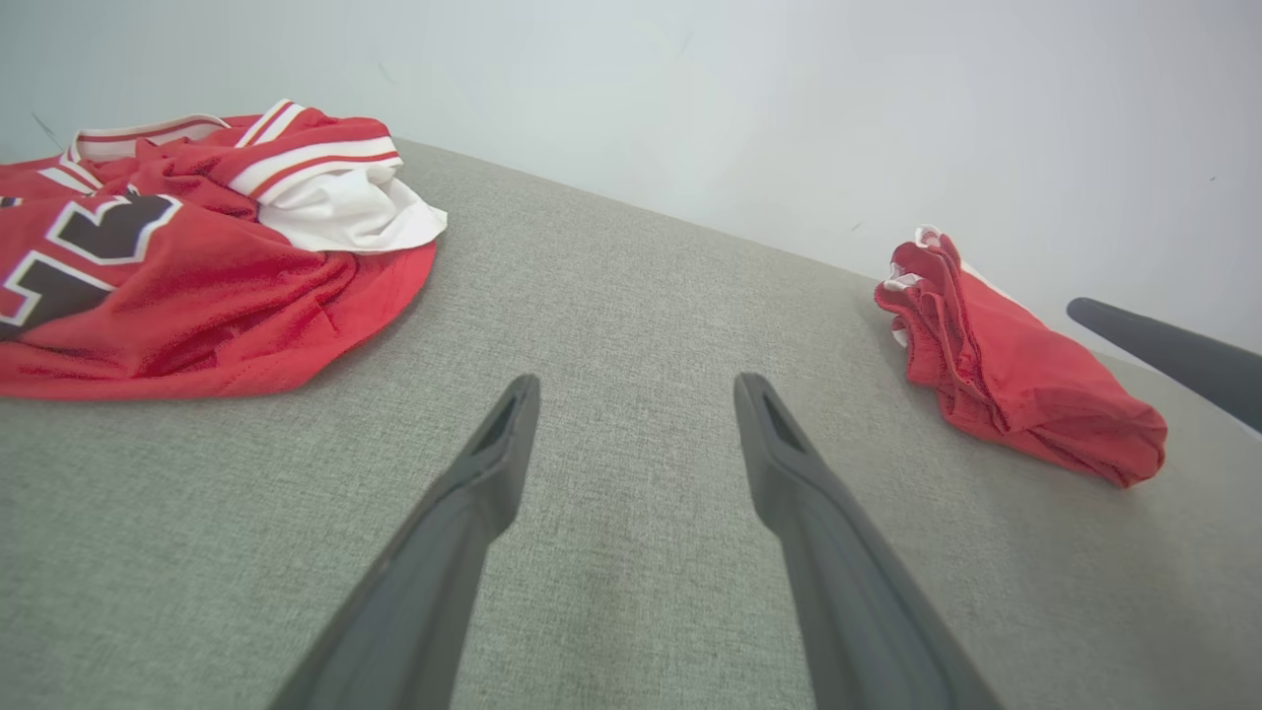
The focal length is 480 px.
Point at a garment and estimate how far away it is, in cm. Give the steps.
Location: (1031, 395)
Opposite edges: (887, 280), (1136, 482)
Size in pixels = sqrt((1136 - 887)^2 + (482 - 280)^2) = 321 px
Actual size ≈ 19.2 cm
Depth = focal length * actual size / size in pixels = 480 * 19.2 / 321 = 28.7 cm
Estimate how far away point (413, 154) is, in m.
0.394
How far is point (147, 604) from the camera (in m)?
0.131
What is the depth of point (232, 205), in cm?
20.8
